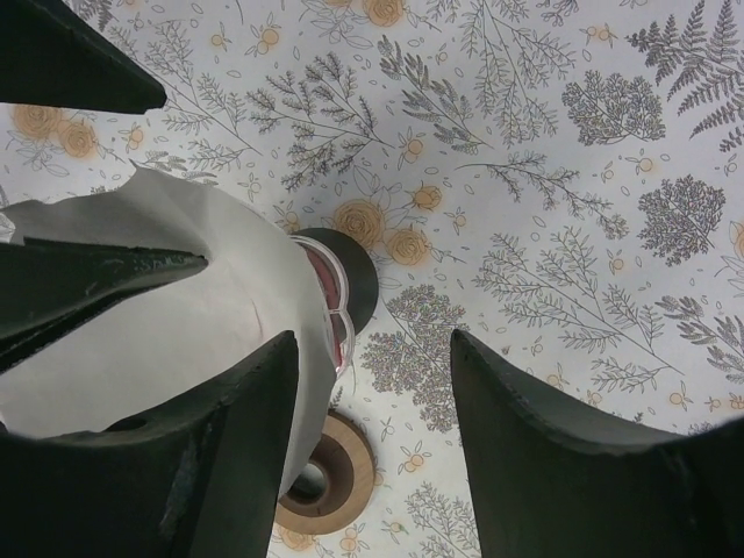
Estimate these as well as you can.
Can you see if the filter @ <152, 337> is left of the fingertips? Yes.
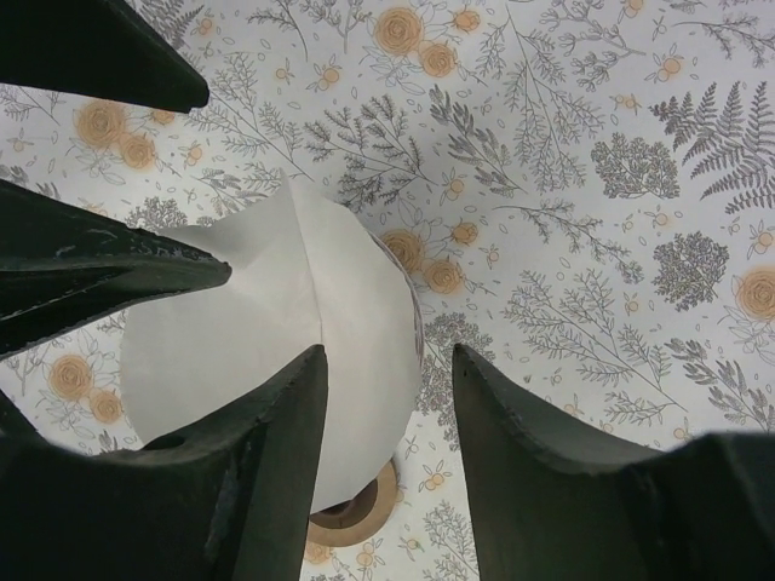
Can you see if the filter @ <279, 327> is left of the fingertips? Yes.
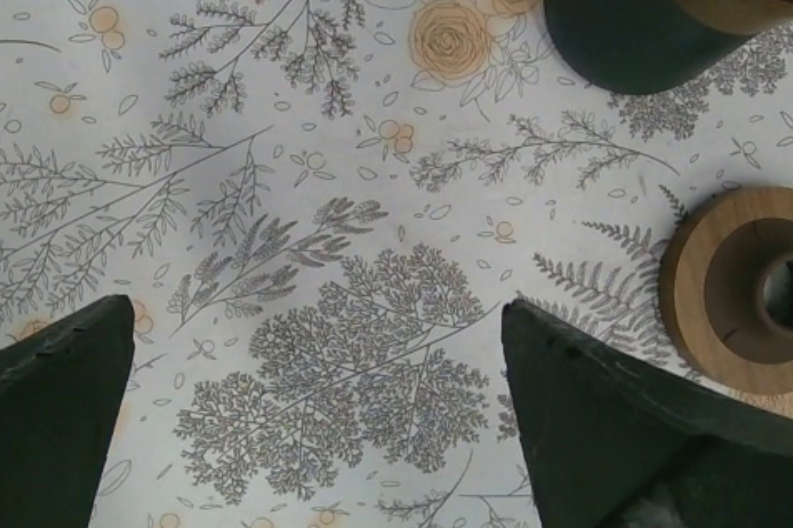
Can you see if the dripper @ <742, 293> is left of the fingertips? No.
